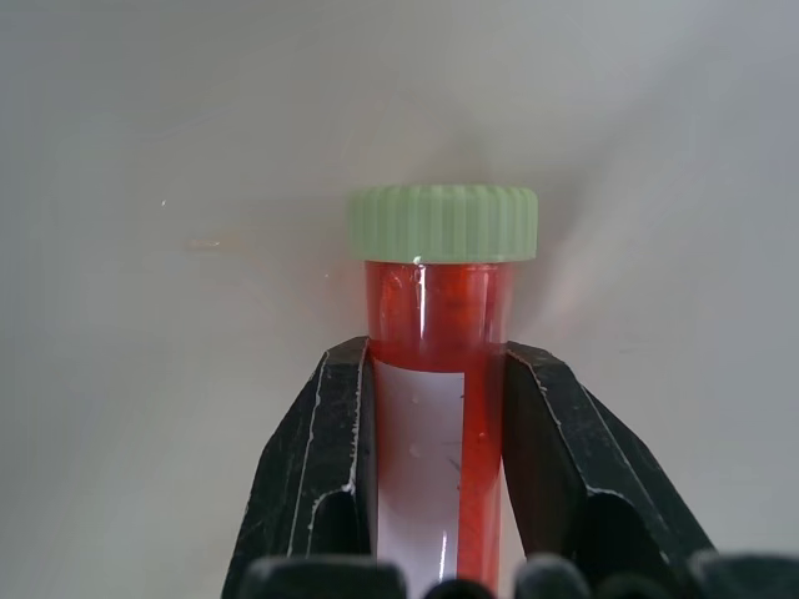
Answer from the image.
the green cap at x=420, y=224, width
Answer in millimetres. 12 millimetres
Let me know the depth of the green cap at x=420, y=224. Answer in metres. 0.077 metres
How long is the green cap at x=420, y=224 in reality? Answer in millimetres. 33 millimetres
